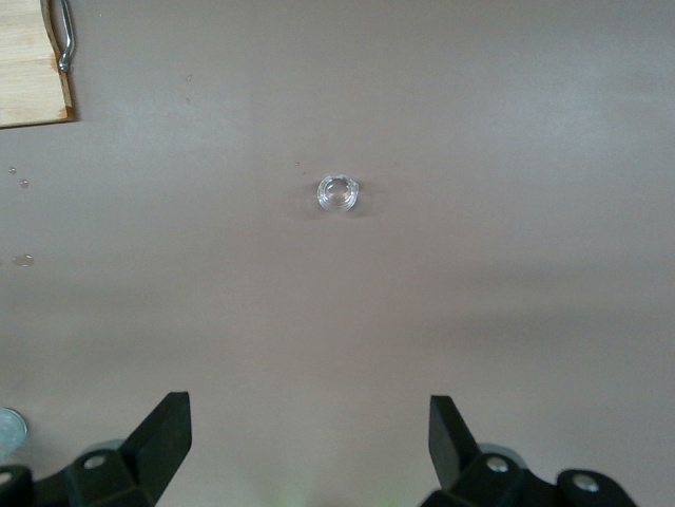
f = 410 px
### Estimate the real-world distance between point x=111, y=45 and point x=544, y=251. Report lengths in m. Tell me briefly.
Approximately 0.647 m.

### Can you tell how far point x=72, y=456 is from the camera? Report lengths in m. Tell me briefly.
Roughly 0.645 m from the viewpoint.

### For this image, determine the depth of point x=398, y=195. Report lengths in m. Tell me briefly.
Maybe 0.560 m.

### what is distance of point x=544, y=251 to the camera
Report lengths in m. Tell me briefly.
0.571 m from the camera.

